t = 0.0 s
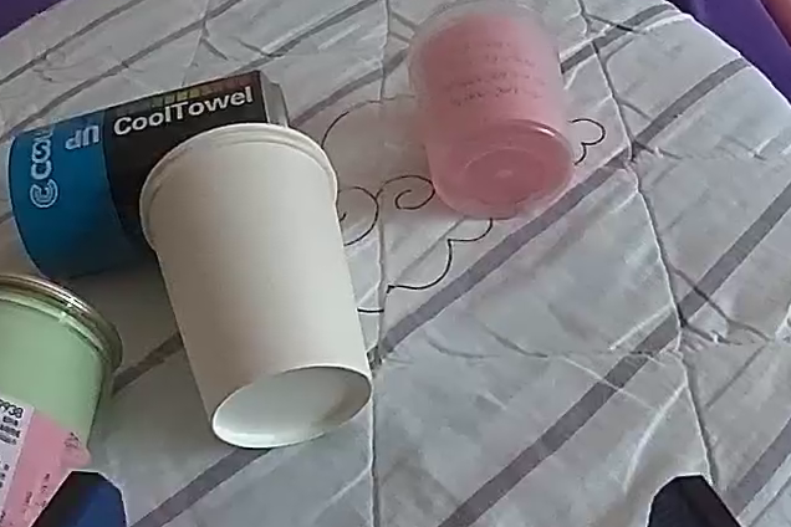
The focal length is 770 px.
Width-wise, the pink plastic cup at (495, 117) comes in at 2.4 inches.
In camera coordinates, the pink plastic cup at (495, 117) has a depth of 10.6 inches.
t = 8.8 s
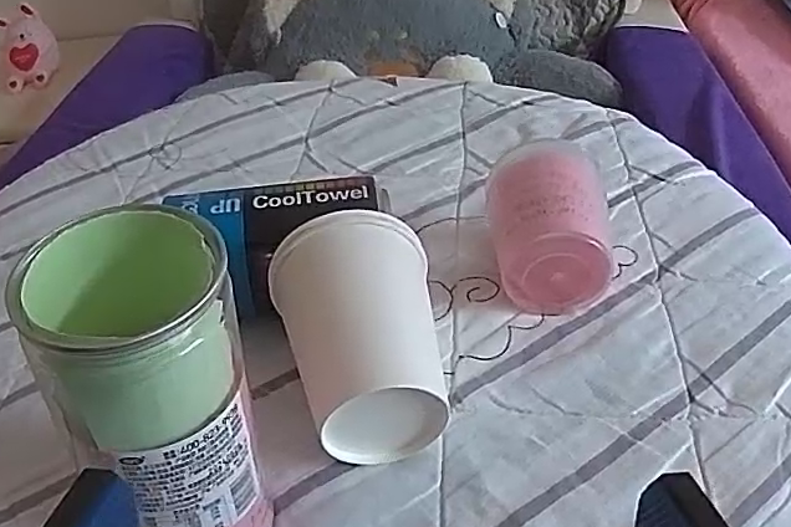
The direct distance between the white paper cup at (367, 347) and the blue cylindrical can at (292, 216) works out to 3.6 inches.
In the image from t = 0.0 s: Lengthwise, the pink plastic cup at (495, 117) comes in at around 3.5 inches.
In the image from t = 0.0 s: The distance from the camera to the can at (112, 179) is 10.9 inches.
